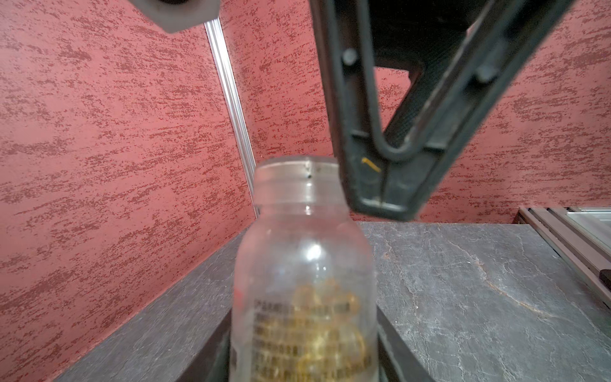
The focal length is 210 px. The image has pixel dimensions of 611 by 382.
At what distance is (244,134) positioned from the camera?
73.4cm

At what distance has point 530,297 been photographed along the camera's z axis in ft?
0.961

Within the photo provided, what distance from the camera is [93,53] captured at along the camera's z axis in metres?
0.404

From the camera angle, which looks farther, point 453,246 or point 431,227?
point 431,227

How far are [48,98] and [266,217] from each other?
51.4 cm

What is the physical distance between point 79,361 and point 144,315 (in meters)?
0.094

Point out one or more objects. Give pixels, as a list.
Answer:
- clear bottle [304,264]

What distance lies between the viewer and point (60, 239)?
1.178ft

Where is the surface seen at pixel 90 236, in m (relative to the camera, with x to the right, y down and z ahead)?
(-0.389, 0.080, 0.393)

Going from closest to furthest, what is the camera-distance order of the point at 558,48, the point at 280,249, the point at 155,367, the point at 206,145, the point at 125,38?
the point at 280,249, the point at 155,367, the point at 558,48, the point at 125,38, the point at 206,145

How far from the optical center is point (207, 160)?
626 millimetres

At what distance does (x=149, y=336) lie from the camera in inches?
14.48

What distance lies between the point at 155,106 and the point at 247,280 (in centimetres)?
58.4

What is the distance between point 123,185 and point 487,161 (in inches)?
31.11

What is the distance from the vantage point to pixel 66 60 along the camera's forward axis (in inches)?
14.67

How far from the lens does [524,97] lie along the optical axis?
430 mm

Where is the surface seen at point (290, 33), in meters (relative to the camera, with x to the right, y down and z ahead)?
(-0.036, -0.396, 0.581)

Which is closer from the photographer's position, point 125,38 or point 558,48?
point 558,48
